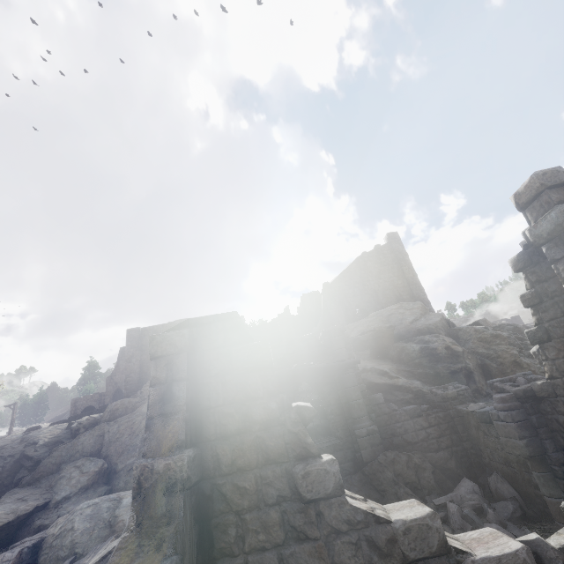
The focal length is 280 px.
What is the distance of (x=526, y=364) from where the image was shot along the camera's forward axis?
62.3 ft

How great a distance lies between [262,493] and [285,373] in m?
6.58

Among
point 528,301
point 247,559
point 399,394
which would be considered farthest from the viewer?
point 399,394

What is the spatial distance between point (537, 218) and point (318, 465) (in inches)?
272

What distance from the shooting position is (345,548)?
380cm

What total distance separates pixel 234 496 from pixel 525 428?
30.2 ft

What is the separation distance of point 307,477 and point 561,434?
27.9ft

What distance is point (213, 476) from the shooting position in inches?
165

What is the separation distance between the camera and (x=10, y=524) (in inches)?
562

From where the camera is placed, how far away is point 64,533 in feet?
36.6

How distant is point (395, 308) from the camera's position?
2480 cm

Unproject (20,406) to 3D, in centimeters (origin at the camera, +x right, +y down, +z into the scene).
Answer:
(-6660, 3178, 7188)

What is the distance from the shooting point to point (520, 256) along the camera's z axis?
7.92 m

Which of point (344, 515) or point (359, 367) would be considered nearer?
point (344, 515)

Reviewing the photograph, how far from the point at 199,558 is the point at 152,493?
1064mm

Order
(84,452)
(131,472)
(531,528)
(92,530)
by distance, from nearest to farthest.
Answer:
(531,528) → (92,530) → (131,472) → (84,452)

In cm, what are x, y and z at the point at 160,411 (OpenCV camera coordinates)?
(-184, 198, 429)

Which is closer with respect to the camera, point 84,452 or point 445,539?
point 445,539

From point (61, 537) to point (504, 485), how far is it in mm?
16973

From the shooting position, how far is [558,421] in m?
7.93

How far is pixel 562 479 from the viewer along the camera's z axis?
25.7 ft

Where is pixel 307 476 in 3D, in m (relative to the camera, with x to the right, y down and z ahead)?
(0.37, 2.83, 4.11)

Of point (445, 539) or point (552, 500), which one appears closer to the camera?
point (445, 539)
